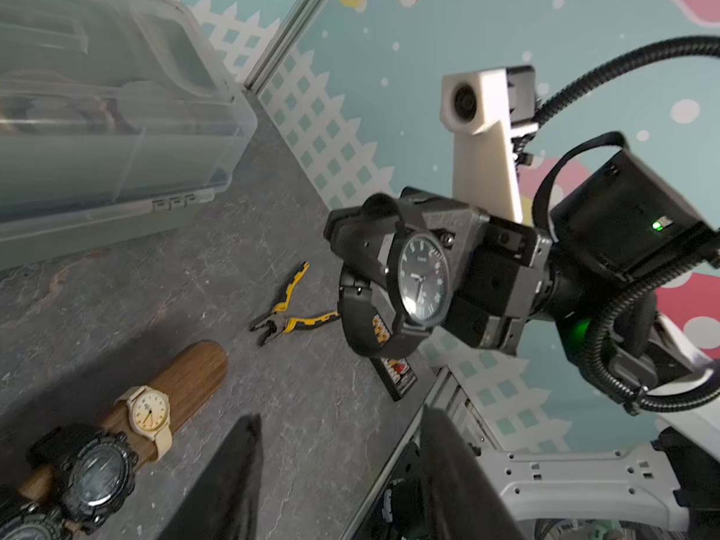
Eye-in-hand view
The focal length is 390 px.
[request] What's the biggest dimension of the black watch at column 90, row 457?
[reply] 7.0 centimetres
[request] How far is the beige watch at column 149, row 403 from where the picture was taken?
[reply] 33.1 centimetres
[request] What's the camera depth reading for the black watch at column 90, row 457?
[reply] 28.0 centimetres
